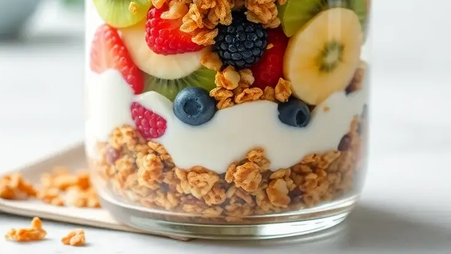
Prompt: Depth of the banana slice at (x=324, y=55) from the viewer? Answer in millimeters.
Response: ~470 mm

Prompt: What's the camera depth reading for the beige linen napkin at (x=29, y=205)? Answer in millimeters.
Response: ~504 mm

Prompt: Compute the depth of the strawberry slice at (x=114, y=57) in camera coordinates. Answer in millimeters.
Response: ~478 mm

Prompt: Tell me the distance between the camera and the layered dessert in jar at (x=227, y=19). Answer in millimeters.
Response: ~451 mm

